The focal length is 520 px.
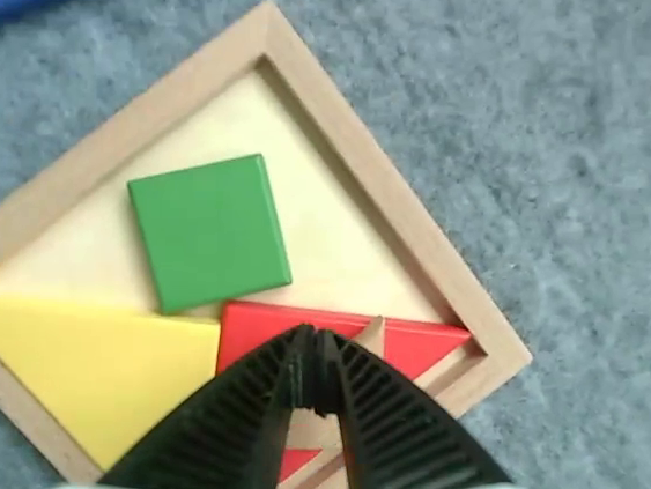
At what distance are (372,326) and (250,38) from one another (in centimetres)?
8.1

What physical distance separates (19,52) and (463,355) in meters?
0.145

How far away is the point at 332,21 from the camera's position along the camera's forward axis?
0.142 meters

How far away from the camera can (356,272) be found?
147mm

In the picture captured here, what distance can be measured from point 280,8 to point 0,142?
0.269ft

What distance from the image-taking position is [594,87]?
0.148 m

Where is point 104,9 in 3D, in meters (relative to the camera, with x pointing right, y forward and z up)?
(-0.058, 0.139, 0.061)

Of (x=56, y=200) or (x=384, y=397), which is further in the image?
(x=56, y=200)

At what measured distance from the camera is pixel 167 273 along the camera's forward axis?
137mm

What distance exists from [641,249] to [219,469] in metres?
0.136

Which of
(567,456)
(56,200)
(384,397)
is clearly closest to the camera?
(384,397)

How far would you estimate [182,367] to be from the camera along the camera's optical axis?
140 millimetres

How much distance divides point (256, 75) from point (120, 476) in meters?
0.102

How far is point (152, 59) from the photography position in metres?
0.141

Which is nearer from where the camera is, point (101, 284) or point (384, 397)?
point (384, 397)

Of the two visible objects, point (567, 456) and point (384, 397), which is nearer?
point (384, 397)

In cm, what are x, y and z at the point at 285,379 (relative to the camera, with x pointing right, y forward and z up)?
(-0.8, 10.5, -2.7)

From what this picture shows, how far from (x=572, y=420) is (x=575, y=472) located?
1.7 centimetres

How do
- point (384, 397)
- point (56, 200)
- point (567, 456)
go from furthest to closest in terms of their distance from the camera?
point (567, 456) → point (56, 200) → point (384, 397)

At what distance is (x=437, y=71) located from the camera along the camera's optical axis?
145mm

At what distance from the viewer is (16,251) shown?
0.139 metres

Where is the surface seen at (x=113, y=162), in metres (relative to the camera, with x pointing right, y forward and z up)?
(-0.053, 0.135, 0.021)

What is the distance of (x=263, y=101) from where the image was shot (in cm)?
14.2
